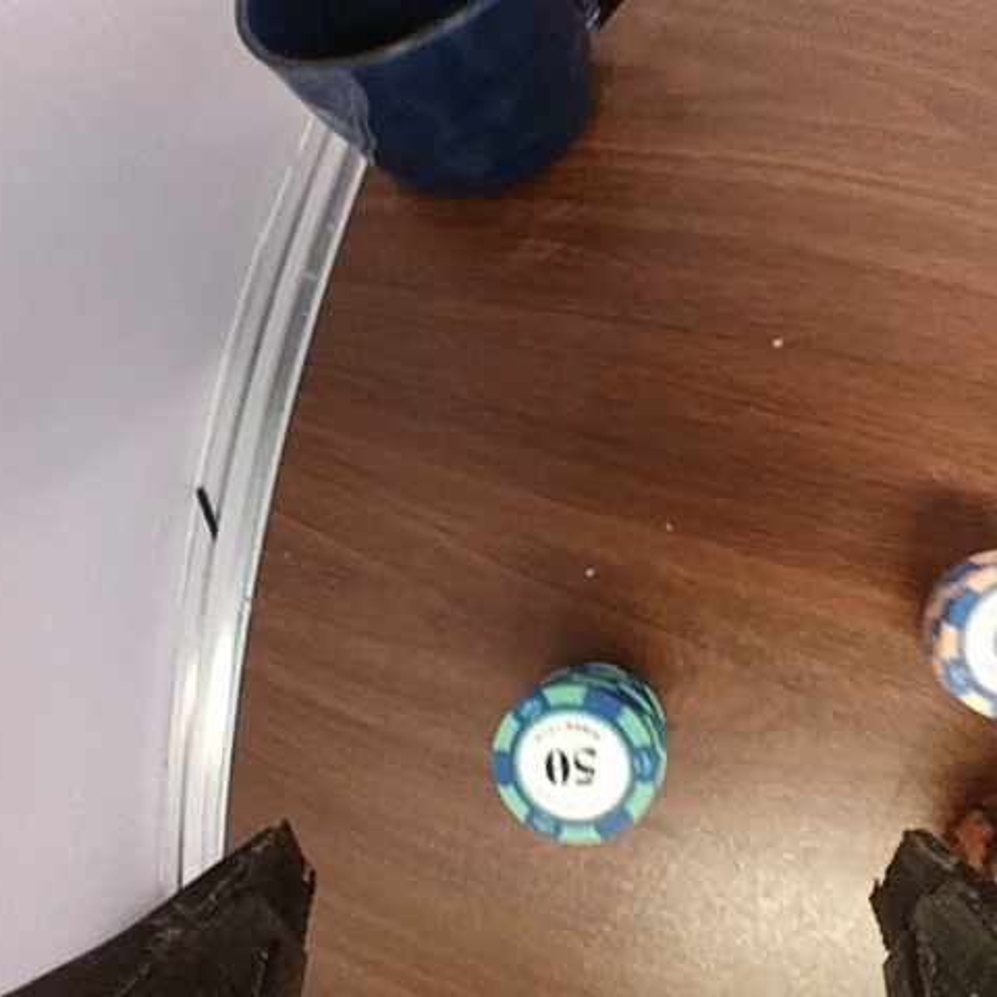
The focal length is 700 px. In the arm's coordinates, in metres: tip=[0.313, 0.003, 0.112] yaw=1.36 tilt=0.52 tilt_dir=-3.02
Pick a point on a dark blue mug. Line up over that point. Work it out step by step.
Dark blue mug: pixel (464, 94)
Spot straight below the gripper: (642, 765)
Offset right in the image ≈ -0.041 m
Offset up in the image ≈ 0.164 m
Image right, in the arm's axes = (cos(yaw), sin(yaw)) = (cos(1.36), sin(1.36)) = (0.209, 0.978)
Image up, in the arm's axes = (-sin(yaw), cos(yaw)) = (-0.978, 0.209)
Move = offset right × image right + offset up × image up = -0.041 × (0.209, 0.978) + 0.164 × (-0.978, 0.209) = (-0.169, -0.006) m
Goal = tip + move = (0.313, 0.003) + (-0.169, -0.006) = (0.144, -0.003) m
Distance to move = √((-0.169)² + (-0.006)²) = 0.169 m
Lined up already (within 0.02 m)? 0.169 ≥ 0.02, so no
